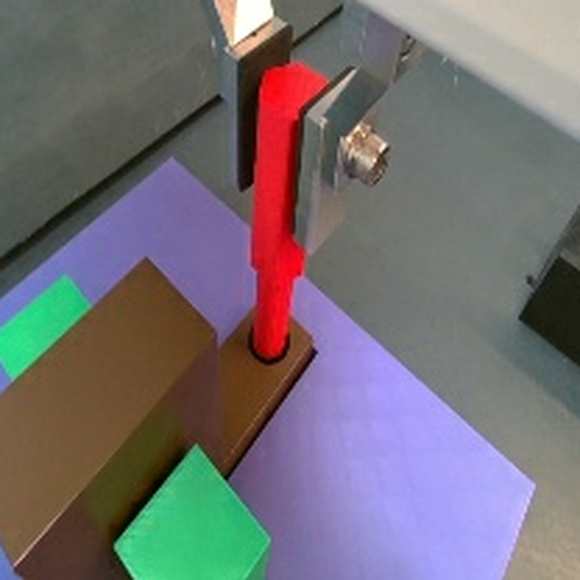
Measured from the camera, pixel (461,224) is 34cm away.
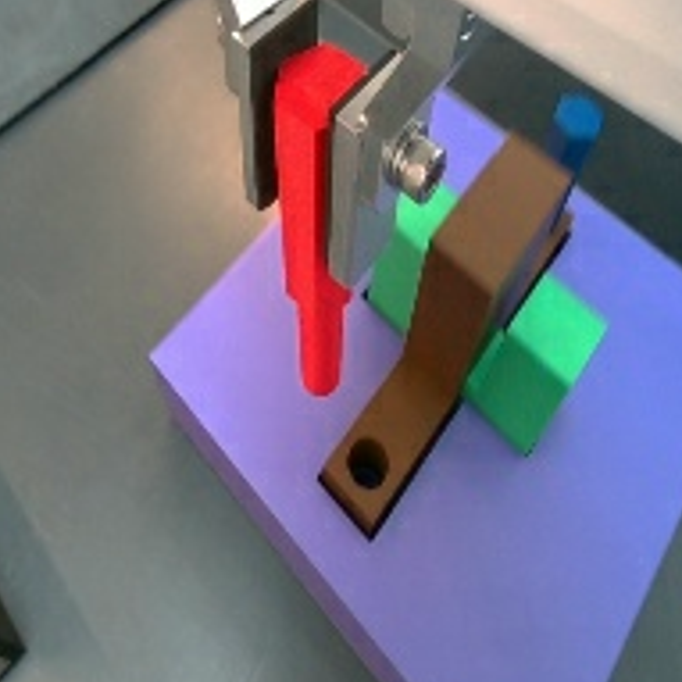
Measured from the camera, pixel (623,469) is 28cm away.
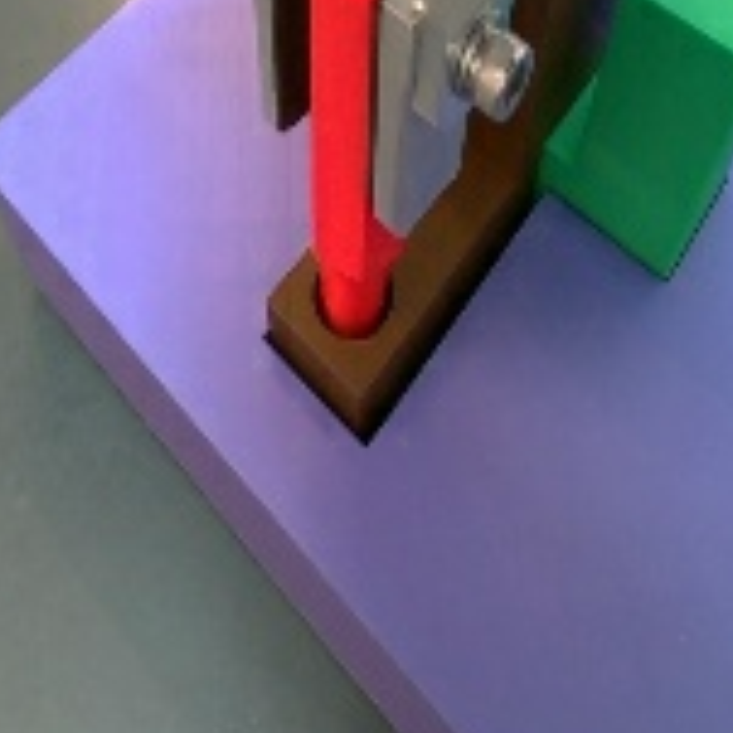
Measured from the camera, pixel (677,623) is 16cm away.
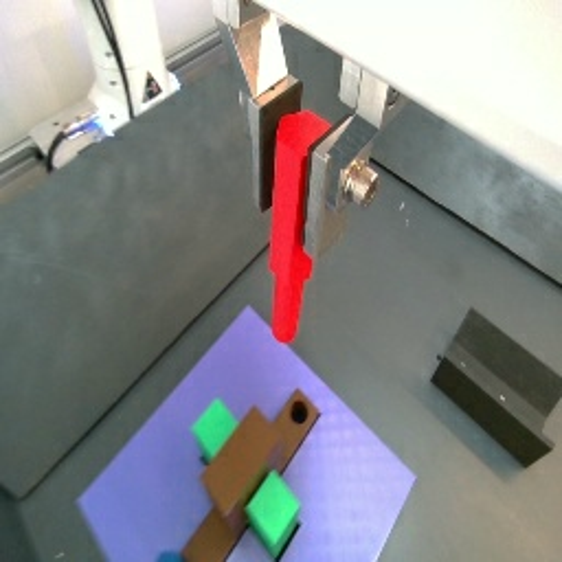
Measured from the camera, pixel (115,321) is 42cm away.
